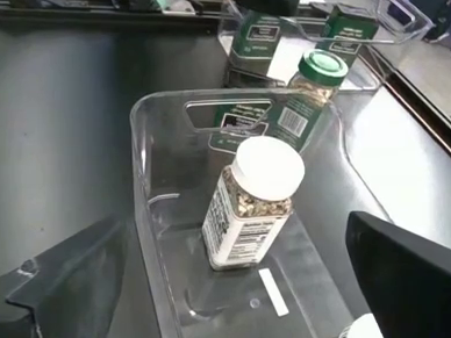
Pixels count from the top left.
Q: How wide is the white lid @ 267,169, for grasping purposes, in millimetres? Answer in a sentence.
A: A gripper closing on the white lid @ 267,169 needs an opening of about 44 millimeters.
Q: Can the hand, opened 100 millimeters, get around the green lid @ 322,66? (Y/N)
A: Y.
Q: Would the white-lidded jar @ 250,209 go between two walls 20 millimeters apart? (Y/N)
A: N.
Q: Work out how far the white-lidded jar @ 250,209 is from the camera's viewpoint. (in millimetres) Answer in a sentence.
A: The estimated depth of the white-lidded jar @ 250,209 from the camera is 243 millimeters.
